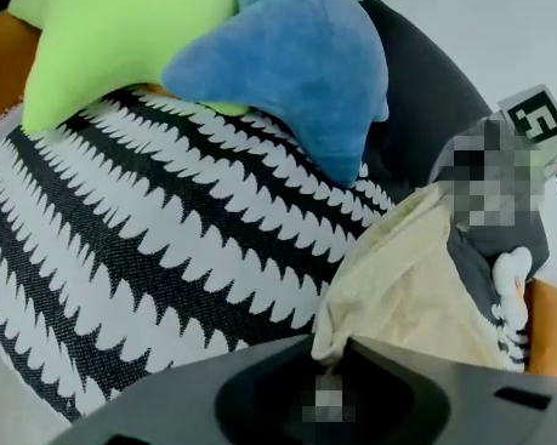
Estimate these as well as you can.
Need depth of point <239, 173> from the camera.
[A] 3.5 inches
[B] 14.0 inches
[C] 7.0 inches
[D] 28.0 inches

C

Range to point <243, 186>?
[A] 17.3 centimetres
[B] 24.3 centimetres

A

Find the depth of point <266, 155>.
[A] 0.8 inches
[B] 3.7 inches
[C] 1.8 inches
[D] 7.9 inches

D

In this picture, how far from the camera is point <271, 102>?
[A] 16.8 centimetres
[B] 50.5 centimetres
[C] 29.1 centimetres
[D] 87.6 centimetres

A

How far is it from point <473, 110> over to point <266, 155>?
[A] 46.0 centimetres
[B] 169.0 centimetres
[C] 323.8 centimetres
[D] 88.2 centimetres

A

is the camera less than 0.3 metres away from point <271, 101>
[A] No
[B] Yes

B

